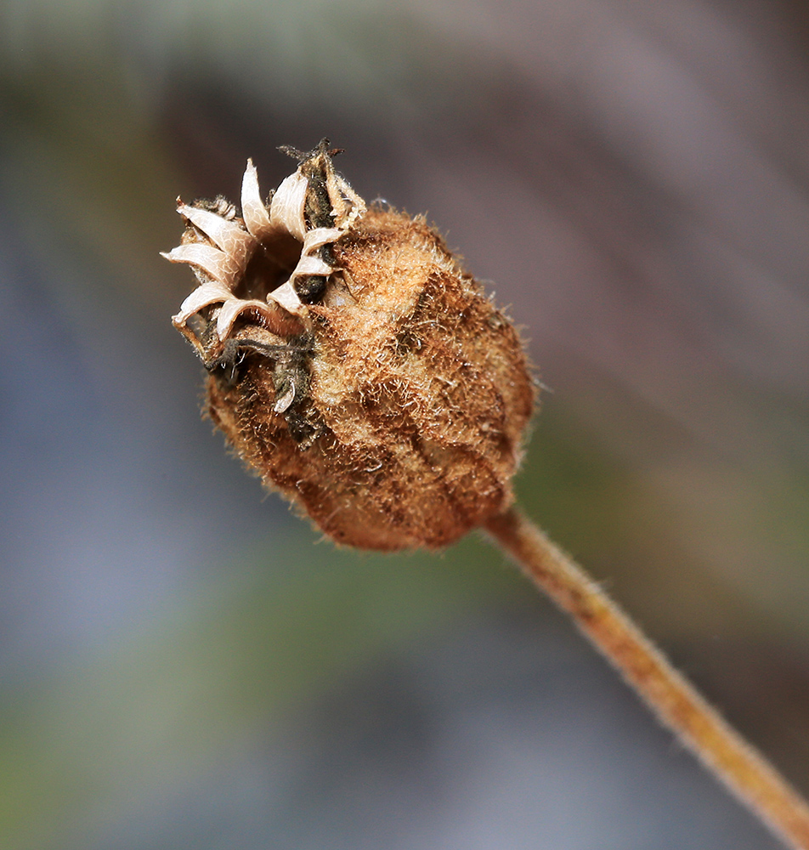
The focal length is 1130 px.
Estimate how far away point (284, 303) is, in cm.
3.6
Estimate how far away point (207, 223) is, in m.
0.037
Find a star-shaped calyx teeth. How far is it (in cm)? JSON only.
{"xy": [249, 241], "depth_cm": 3.8}
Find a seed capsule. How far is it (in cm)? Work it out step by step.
Pixel: (353, 360)
Edges: (221, 201), (479, 524)
Size in the image = sqrt((479 - 221)^2 + (524 - 201)^2) = 413 px
True size ≈ 1.4 cm
Depth = focal length * true size / size in the image = 1130 * 1.4 / 413 = 3.8 cm
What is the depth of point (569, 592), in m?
0.047
